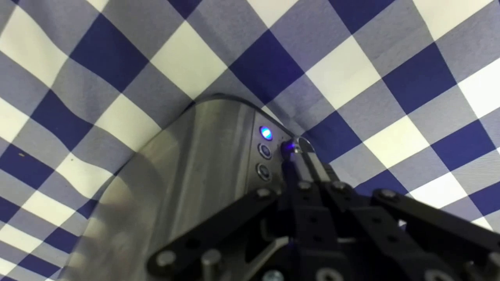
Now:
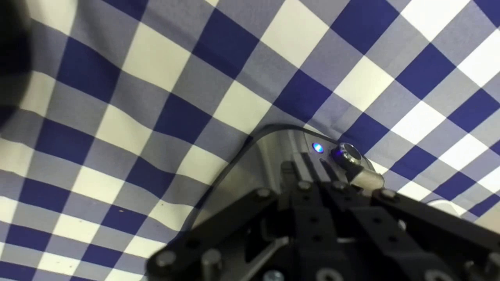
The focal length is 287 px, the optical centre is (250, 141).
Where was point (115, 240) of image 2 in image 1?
[11, 190]
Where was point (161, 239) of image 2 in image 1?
[70, 204]
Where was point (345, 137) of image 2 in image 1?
[308, 136]
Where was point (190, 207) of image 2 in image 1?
[107, 172]
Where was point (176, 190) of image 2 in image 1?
[92, 146]
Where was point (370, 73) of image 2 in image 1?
[354, 61]
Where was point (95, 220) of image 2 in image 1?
out of view
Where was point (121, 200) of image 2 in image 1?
[23, 140]
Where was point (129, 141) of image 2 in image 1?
[38, 64]
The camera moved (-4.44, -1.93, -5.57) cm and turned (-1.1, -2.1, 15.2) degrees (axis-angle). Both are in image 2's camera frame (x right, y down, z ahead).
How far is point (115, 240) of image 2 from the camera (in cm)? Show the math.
Match in image 1: (11, 190)
Lens distortion: small
Corrected for the turn = (11, 190) rotated by (1.1, 2.1, -15.2) degrees = (49, 241)
Shift in x = 49 - 115 = -66 px
Pixels from centre = 49 - 250 = -201 px
Depth = (focal length · move right - pixels from centre · move ahead) / shift = (287 · (-4.44) - (-201) · (-5.57)) / (-66) = (-1274.28 - 1119.57) / (-66) = -2393.85 / (-66) = 36.3 cm
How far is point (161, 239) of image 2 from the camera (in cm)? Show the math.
Match in image 1: (70, 204)
Lens distortion: small
Corrected for the turn = (70, 204) rotated by (1.1, 2.1, -15.2) degrees = (106, 239)
Shift in x = 106 - 161 = -55 px
Pixels from centre = 106 - 250 = -144 px
Depth = (focal length · move right - pixels from centre · move ahead) / shift = (287 · (-4.44) - (-144) · (-5.57)) / (-55) = (-1274.28 - 802.08) / (-55) = -2076.36 / (-55) = 37.8 cm
